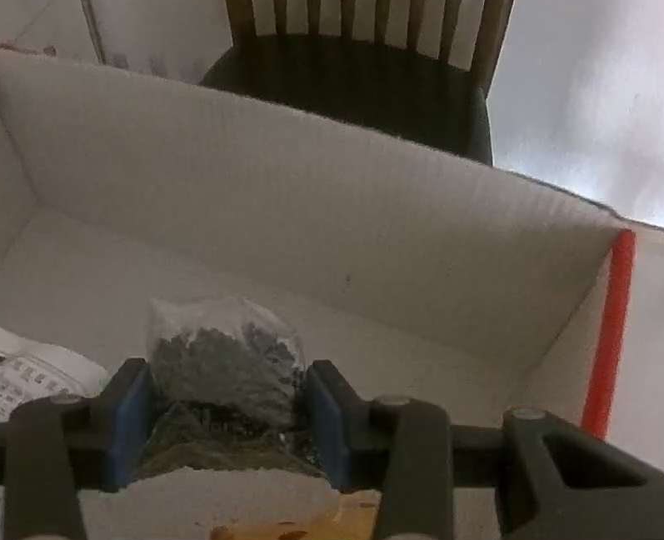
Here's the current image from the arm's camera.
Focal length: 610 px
how far apart the spot at pixel (133,428) and the open cardboard box at (329,192)
Options: 6.7 centimetres | 13.7 centimetres | 27.9 centimetres
13.7 centimetres
If you stretched a string from the spot at pixel (2,234) straight to the spot at pixel (363,338), how long would it be?
Options: 38.3 centimetres | 19.1 centimetres | 9.5 centimetres | 4.7 centimetres
19.1 centimetres
Could you estimate how far the open cardboard box at (329,192) is from the camera?
Options: 10.7 centimetres | 33.0 centimetres | 15.6 centimetres | 22.7 centimetres
22.7 centimetres
From the viewpoint of this shot, is the spot at pixel (239,422) under 30 centimetres away?
Options: No | Yes
Yes
Q: distance between the spot at pixel (289,296) and the spot at pixel (636,477)?
Options: 32.4 centimetres | 22.6 centimetres | 66.6 centimetres | 46.5 centimetres
22.6 centimetres
